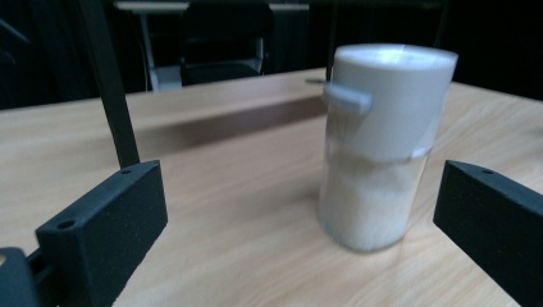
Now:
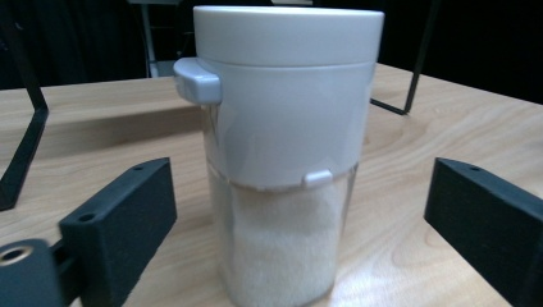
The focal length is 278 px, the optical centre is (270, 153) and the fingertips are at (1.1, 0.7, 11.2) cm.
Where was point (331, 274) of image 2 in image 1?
[405, 223]
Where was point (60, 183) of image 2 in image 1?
[170, 177]
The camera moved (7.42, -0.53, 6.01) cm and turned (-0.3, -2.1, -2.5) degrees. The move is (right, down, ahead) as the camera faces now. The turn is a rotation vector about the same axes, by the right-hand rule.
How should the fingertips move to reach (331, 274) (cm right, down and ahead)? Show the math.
In image 1: (405, 223)
Lens distortion: small
Without the rotation = (405, 223) rotated by (0.3, 2.1, 2.5) degrees = (414, 229)
Parallax in x = 414 - 331 = 83 px
Pixels from centre = 414 - 270 = 144 px
Depth = (focal length · move right - pixels from centre · move ahead) / parallax = (278 · 7.42 - 144 · 6.01) / 83 = (2062.76 - 865.44) / 83 = 1197.32 / 83 = 14.4 cm
Right of the camera = (x - centre x) · depth / focal length = (331 - 270) · 14.4 / 278 = 3.2 cm
Down from the camera = (y - centre y) · depth / focal length = (274 - 153) · 14.4 / 278 = 6.3 cm
From the fingertips = (right, down, depth) - fingertips = (3.2, 6.3, 14.4) - (1.1, 0.7, 11.2) = (2.1, 5.6, 3.2) cm
Would the fingertips close on that exact spot? no
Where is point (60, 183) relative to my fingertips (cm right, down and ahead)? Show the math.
In image 1: (170, 177)
Lens distortion: small
Without the rotation = (170, 177) rotated by (0.3, 2.1, 2.5) degrees = (180, 171)
Parallax in x = 180 - 60 = 120 px
Pixels from centre = 180 - 270 = -90 px
Depth = (focal length · move right - pixels from centre · move ahead) / parallax = (278 · 7.42 - (-90) · 6.01) / 120 = (2062.76 - (-540.9)) / 120 = 2603.66 / 120 = 21.7 cm
Right of the camera = (x - centre x) · depth / focal length = (60 - 270) · 21.7 / 278 = -16.4 cm
Down from the camera = (y - centre y) · depth / focal length = (183 - 153) · 21.7 / 278 = 2.3 cm
From the fingertips = (right, down, depth) - fingertips = (-16.4, 2.3, 21.7) - (1.1, 0.7, 11.2) = (-17.5, 1.6, 10.5) cm
Would the fingertips close on that exact spot? no
